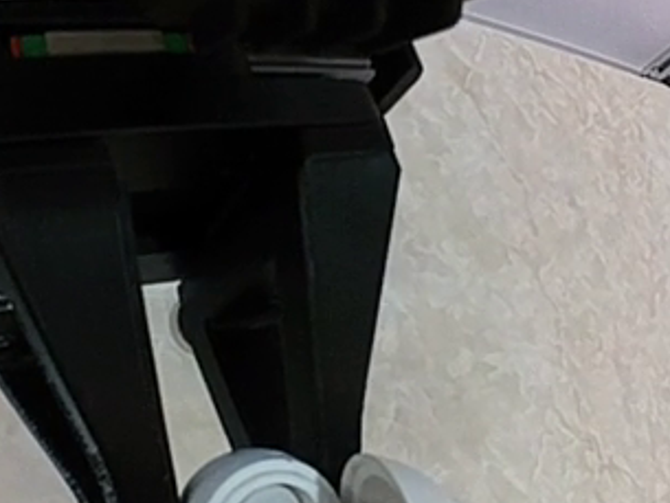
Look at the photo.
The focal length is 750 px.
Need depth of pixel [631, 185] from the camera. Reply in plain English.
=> It's about 0.653 meters away.
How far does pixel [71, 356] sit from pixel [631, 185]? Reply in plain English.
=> About 0.642 meters.
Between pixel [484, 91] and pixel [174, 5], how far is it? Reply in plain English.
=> Estimated: 0.565 meters.
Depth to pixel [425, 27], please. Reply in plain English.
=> The camera is 0.085 meters from pixel [425, 27].
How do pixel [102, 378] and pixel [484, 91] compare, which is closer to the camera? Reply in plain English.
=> Should be pixel [102, 378].
